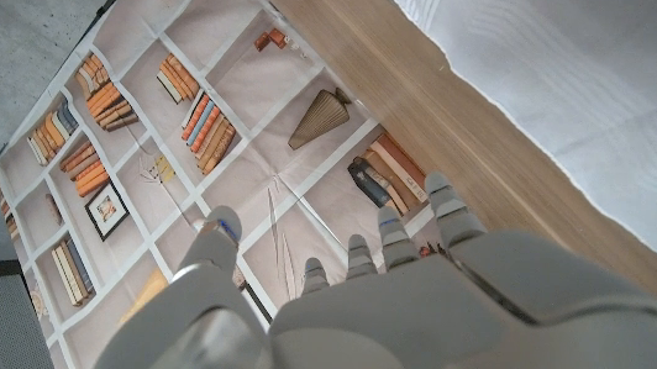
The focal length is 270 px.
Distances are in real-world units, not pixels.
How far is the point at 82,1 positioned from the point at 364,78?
83.1cm

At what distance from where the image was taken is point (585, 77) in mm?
172

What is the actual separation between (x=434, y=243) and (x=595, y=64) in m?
0.329

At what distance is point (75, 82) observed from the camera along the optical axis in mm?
679

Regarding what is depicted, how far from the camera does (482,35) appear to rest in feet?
0.686

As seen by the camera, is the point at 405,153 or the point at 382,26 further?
the point at 405,153

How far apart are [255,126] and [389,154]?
0.868ft

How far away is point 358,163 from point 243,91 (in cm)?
27.9

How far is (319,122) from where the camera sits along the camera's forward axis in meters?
0.526

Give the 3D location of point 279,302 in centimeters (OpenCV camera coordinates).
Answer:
(-8.8, 19.4, 46.7)

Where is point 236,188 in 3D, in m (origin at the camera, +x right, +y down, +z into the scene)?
(-0.185, 0.007, 0.526)

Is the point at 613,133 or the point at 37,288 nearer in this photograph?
the point at 613,133

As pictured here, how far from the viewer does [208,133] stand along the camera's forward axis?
1.854 ft

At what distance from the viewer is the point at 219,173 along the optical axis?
1.774ft

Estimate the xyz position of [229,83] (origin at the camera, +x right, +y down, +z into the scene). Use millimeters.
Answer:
(-215, -197, 579)

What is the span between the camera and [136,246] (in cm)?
54.3

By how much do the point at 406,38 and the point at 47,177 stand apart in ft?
2.935

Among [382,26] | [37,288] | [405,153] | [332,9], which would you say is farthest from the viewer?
[37,288]

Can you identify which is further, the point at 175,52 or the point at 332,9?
the point at 175,52

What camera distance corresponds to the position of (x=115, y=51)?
661 mm

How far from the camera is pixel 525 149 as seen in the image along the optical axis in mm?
252

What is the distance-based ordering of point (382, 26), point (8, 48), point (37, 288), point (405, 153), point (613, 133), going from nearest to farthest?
point (613, 133) → point (382, 26) → point (405, 153) → point (37, 288) → point (8, 48)

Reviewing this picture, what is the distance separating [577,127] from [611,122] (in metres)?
0.020
